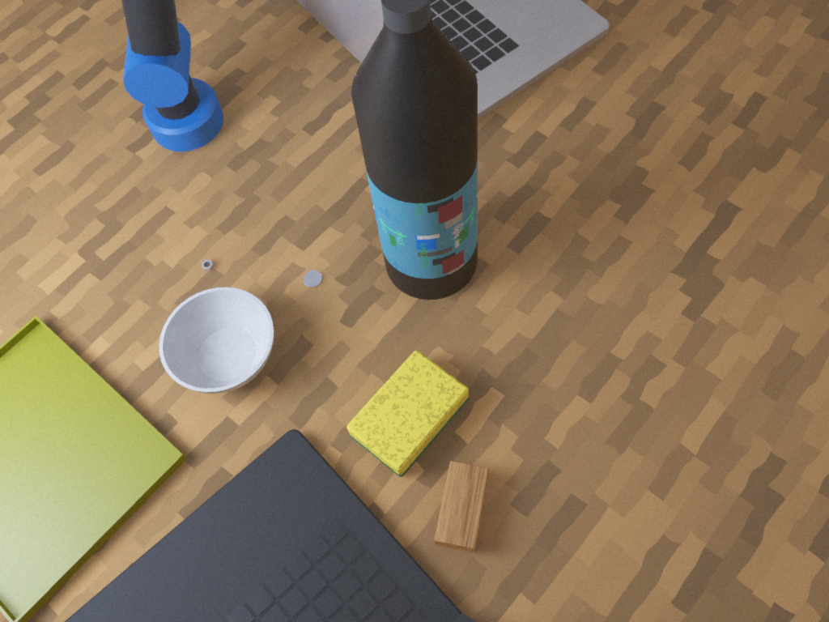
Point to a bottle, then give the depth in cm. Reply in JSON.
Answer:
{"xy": [420, 151], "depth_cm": 55.1}

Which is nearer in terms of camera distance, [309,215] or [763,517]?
[763,517]

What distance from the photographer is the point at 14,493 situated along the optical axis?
2.238 ft

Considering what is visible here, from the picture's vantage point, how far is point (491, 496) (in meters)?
0.656

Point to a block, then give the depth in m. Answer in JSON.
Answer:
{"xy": [461, 507], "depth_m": 0.636}

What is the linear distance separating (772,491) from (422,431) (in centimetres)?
28.5

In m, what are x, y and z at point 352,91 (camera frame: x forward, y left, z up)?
(0.557, 0.043, 0.152)

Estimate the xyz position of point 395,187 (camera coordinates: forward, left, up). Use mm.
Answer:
(594, 14, 91)

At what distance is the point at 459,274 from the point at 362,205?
0.141 m

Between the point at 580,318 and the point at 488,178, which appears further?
the point at 488,178

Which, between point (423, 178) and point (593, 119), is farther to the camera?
point (593, 119)

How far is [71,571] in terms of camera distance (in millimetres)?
645

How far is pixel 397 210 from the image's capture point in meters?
0.621

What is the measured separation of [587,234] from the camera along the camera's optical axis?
764 mm

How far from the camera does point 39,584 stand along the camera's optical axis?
0.646 metres

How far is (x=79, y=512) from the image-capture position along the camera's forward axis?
2.201 ft

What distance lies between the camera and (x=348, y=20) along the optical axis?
793 millimetres

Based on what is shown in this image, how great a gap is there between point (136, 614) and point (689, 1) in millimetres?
825

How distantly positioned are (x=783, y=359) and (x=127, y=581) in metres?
0.574
